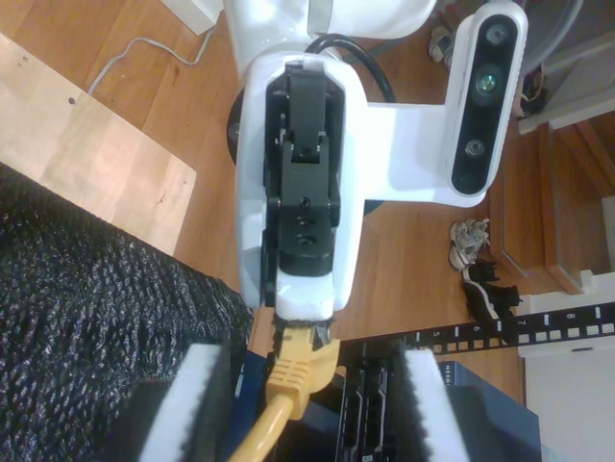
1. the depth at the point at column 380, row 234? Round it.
2.4 metres.
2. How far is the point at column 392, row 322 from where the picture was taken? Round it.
2.4 metres.
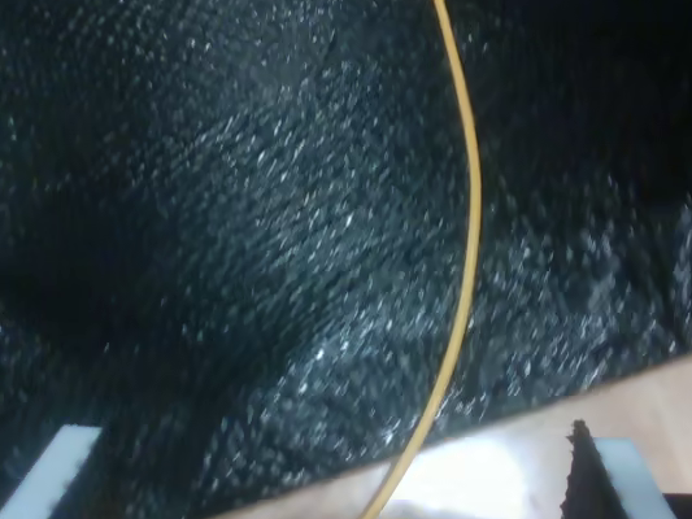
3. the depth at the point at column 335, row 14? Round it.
0.5 metres.
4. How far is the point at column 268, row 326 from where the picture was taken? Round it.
0.4 metres.
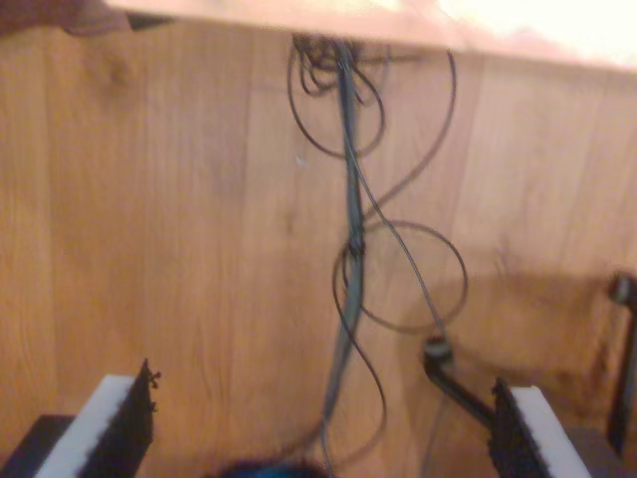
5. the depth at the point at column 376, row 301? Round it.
0.7 metres.
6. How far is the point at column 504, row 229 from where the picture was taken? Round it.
0.6 metres.
